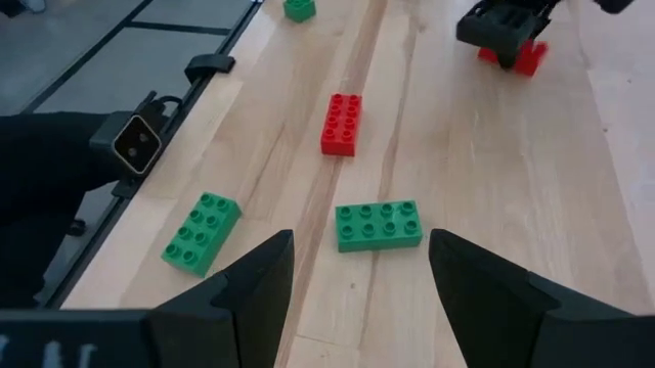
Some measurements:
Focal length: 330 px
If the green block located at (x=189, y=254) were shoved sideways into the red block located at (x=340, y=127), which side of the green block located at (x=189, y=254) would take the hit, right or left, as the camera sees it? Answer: right
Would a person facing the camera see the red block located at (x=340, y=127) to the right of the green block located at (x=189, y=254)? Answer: no
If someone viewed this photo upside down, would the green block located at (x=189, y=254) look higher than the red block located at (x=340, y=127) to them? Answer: yes
